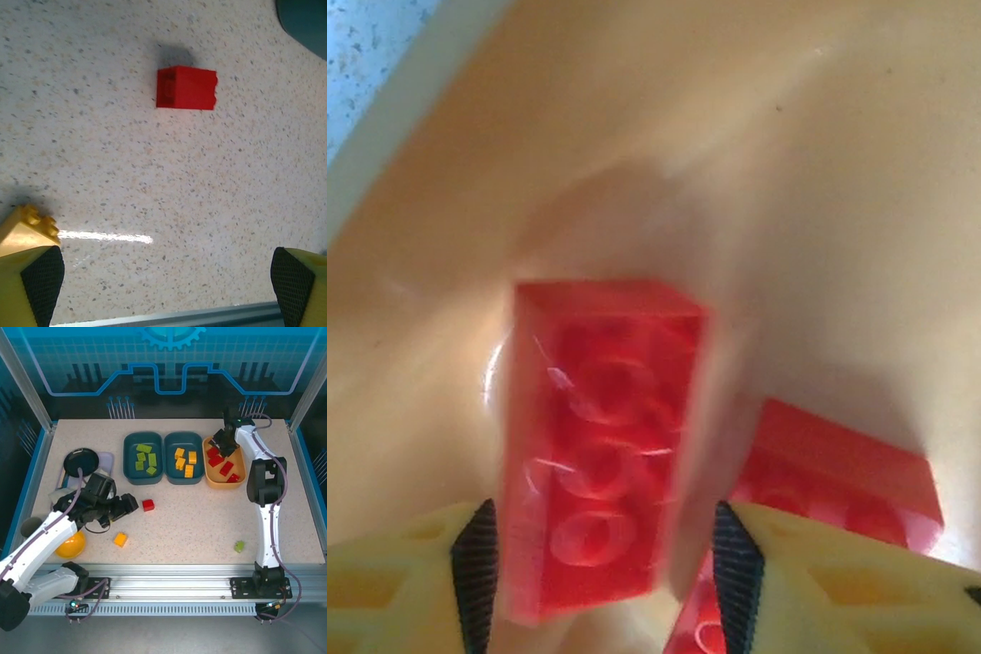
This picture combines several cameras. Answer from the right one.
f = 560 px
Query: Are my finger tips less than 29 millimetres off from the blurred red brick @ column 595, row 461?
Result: yep
